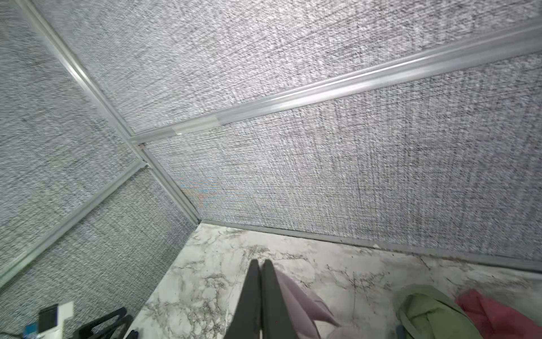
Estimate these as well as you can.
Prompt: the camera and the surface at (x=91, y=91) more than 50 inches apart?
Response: no

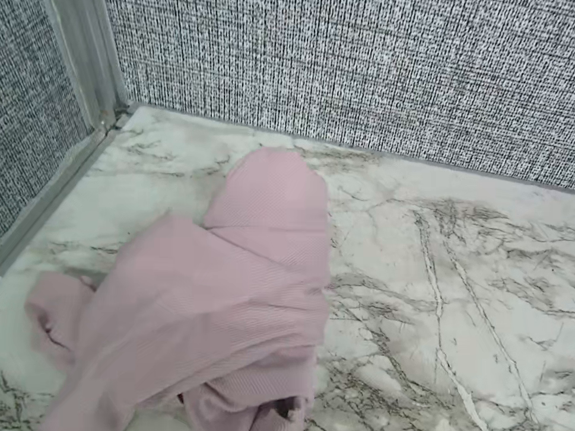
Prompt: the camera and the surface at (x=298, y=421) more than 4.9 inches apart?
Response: yes

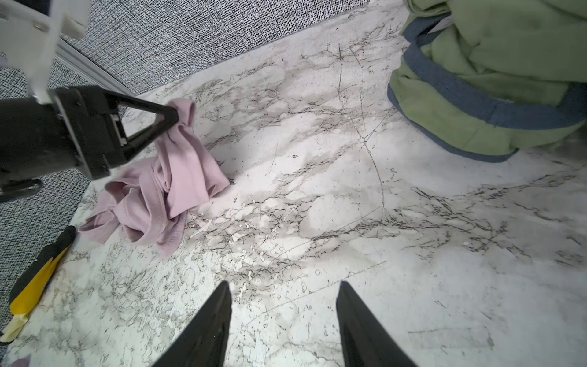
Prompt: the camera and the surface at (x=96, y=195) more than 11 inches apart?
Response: yes

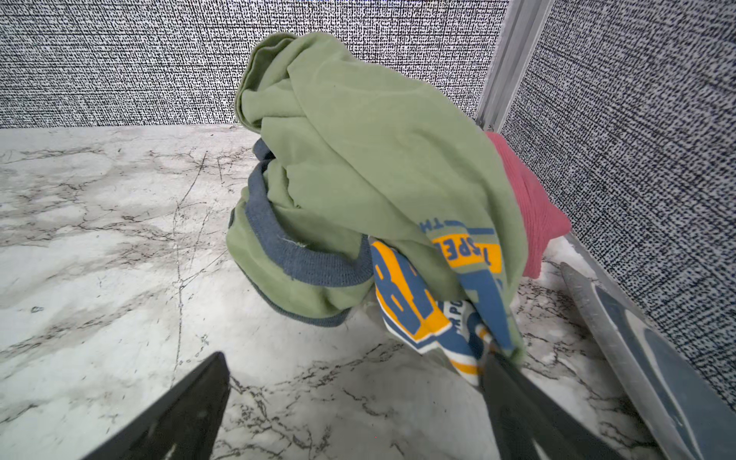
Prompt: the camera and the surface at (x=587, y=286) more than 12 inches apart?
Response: no

